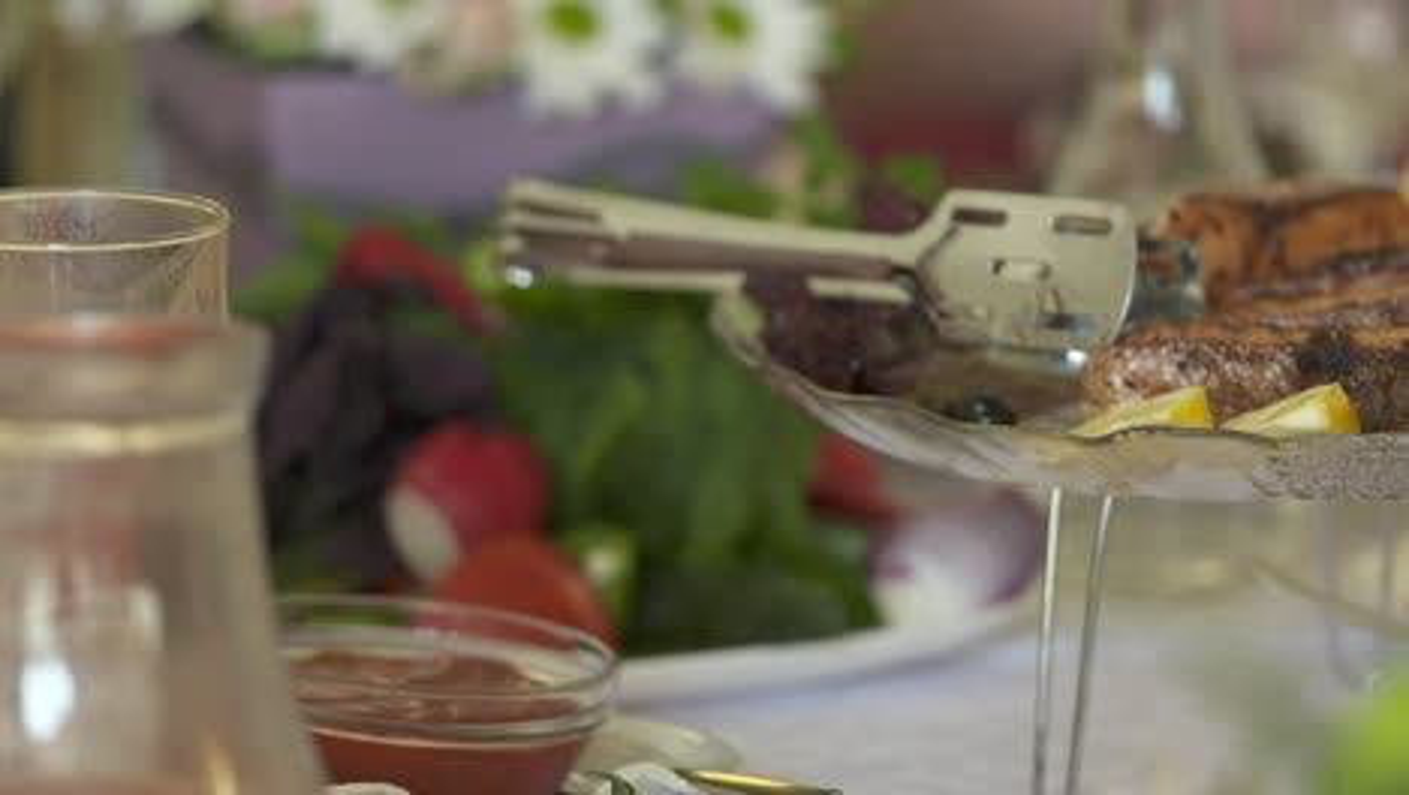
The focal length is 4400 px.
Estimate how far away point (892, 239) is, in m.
1.37
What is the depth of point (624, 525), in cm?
160.9
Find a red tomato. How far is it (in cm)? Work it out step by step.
Location: (528, 582)
Edge pixels: (459, 564), (606, 609)
Apparent span = √((606 − 459)² + (609 − 564)²) = 154 px
True span ≈ 5.3 cm
Distance = focal length × true span / apparent span = 4400 × 5.3 / 154 = 151.4 cm
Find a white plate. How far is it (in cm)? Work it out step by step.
Location: (808, 657)
Edge pixels: (621, 688), (1016, 624)
Apparent span = √((1016 − 621)² + (688 − 624)²) = 400 px
True span ≈ 13.6 cm
Distance = focal length × true span / apparent span = 4400 × 13.6 / 400 = 149.6 cm
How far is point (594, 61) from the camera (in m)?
2.13
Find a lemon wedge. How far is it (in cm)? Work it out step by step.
Location: (1154, 414)
Edge pixels: (1073, 432), (1205, 405)
Apparent span = √((1205 − 1073)² + (432 − 405)²) = 135 px
True span ≈ 3.9 cm
Distance = focal length × true span / apparent span = 4400 × 3.9 / 135 = 127.1 cm
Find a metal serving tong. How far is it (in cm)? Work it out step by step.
Location: (928, 266)
Edge pixels: (507, 230), (1199, 284)
Apparent span = √((1199 − 507)² + (284 − 230)²) = 694 px
True span ≈ 21.6 cm
Distance = focal length × true span / apparent span = 4400 × 21.6 / 694 = 136.9 cm
